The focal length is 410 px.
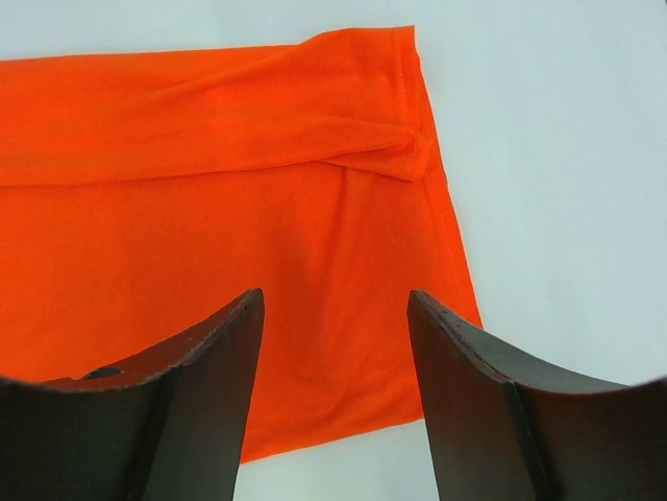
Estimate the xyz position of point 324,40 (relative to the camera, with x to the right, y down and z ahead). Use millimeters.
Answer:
(-11, -169, 321)

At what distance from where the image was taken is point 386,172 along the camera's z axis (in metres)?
0.309

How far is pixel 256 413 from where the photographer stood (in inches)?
11.38

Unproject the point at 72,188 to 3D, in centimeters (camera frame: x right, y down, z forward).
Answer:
(-20.0, -4.9, 30.3)

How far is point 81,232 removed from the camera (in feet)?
0.983

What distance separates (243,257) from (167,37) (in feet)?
0.631

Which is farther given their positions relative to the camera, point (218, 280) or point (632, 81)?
point (632, 81)

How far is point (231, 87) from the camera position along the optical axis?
0.315 m

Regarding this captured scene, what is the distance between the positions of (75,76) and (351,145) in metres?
0.221

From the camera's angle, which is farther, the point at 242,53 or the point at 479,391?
the point at 242,53

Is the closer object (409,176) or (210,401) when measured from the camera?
(210,401)

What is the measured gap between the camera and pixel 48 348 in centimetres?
28.7

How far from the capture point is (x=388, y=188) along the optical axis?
312 millimetres

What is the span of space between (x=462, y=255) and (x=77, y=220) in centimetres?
28.9

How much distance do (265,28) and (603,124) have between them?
29.3 centimetres

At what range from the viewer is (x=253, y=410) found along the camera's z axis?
0.949ft

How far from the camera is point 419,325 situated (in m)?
0.131

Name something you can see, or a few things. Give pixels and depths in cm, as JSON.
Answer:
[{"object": "orange cloth", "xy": [208, 230], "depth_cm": 30.5}]
